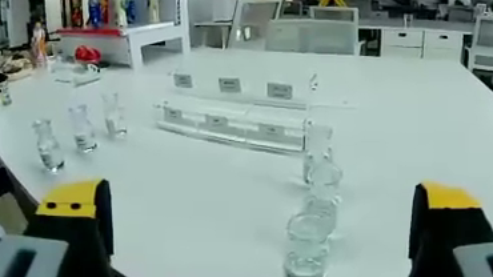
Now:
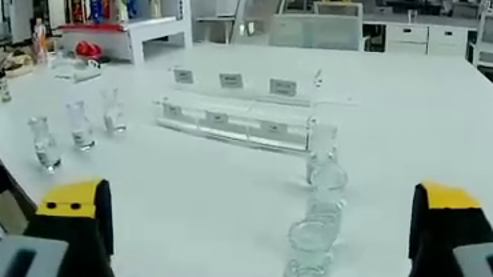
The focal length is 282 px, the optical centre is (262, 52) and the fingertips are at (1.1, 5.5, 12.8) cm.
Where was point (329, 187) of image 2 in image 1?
[325, 182]
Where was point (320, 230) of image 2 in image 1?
[316, 223]
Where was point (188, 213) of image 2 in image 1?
[189, 212]
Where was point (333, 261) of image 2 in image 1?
[330, 254]
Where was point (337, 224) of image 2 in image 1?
[333, 219]
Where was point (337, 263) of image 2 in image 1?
[334, 257]
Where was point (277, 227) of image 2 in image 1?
[276, 222]
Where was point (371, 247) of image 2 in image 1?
[367, 242]
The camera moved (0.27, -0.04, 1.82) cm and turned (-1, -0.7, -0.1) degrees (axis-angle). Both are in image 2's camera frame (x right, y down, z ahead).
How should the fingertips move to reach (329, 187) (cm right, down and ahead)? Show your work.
Same point in image 1: (325, 182)
Lens distortion: noticeable, but triangulation still works here
Without the rotation = (325, 182) rotated by (1, 0.7, 0.1) degrees = (328, 177)
Shift in y = 177 - 187 = -10 px
Pixels from centre = 177 - 52 = 125 px
Depth = (focal length · move down - pixels from centre · move ahead) / shift = (282 · (-0.04) - 125 · 1.82) / (-10) = (-11.28 - 227.5) / (-10) = -238.78 / (-10) = 23.9 cm
Right of the camera ≈ 6.4 cm
Down from the camera ≈ 12.7 cm
From the fingertips = (right, down, depth) - fingertips = (6.4, 12.7, 23.9) - (1.1, 5.5, 12.8) = (5.3, 7.2, 11.1) cm
Would the fingertips close on that exact spot? no
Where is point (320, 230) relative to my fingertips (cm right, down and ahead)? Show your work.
Same point in image 1: (316, 223)
Lens distortion: too large to triangulate
Depth ≈ 19.0 cm
Right of the camera ≈ 4.7 cm
Down from the camera ≈ 14.4 cm
From the fingertips = (right, down, depth) - fingertips = (4.7, 14.4, 19.0) - (1.1, 5.5, 12.8) = (3.6, 8.9, 6.2) cm
Would the fingertips close on that exact spot? no
